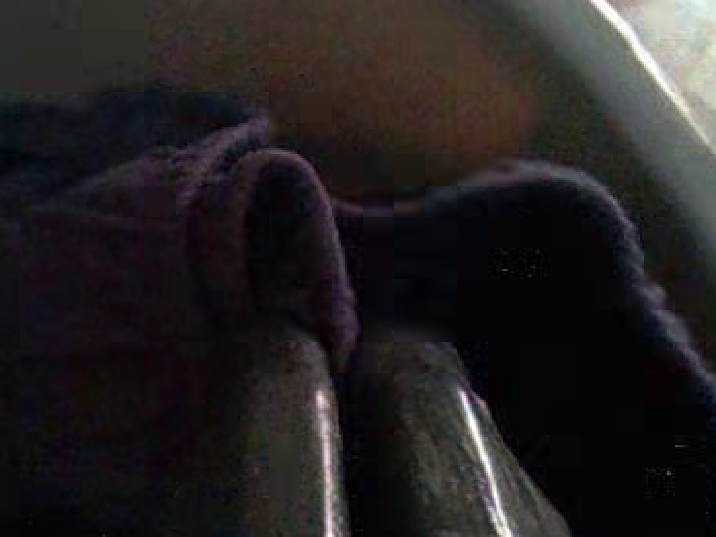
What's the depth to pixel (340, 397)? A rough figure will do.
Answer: 3 inches
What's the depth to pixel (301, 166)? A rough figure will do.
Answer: 4 inches
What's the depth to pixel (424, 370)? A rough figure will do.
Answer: 3 inches
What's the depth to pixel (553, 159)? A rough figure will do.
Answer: 5 inches
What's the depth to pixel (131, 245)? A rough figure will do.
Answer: 4 inches
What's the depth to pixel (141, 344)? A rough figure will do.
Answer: 4 inches
